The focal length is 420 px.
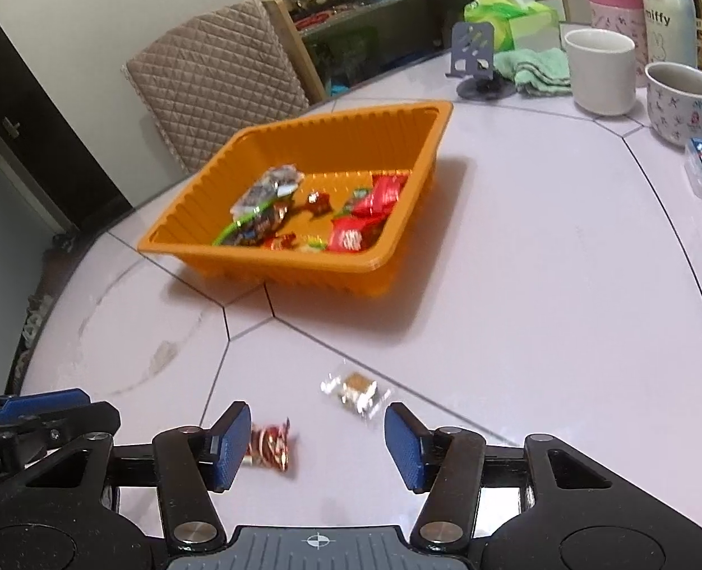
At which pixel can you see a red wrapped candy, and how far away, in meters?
(271,446), 0.247 meters

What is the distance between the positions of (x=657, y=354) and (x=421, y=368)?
0.532 feet

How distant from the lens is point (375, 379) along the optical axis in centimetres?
27.7

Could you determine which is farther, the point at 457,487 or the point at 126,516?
the point at 126,516

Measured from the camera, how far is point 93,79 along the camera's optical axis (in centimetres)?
106.9

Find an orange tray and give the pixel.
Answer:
[190,243]

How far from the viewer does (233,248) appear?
0.315 m

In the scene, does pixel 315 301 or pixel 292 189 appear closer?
pixel 315 301

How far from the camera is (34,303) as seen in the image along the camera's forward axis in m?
2.049

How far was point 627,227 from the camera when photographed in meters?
0.284

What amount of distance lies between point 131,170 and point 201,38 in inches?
23.46

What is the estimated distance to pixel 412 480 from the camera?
3.79 inches

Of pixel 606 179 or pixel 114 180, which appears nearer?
pixel 606 179

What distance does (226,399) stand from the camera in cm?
30.6

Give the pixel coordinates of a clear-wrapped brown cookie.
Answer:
(355,387)

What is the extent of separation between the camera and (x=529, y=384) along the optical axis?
23.7 centimetres

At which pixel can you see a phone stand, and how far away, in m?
(479, 61), 0.450 m

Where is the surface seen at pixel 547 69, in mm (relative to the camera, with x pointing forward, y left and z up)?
(440, -254, 276)

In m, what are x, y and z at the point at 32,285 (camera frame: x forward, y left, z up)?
(2.170, 2.076, 0.030)

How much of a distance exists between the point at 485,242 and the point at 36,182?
131.53 inches

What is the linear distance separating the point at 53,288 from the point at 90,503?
2.807 meters
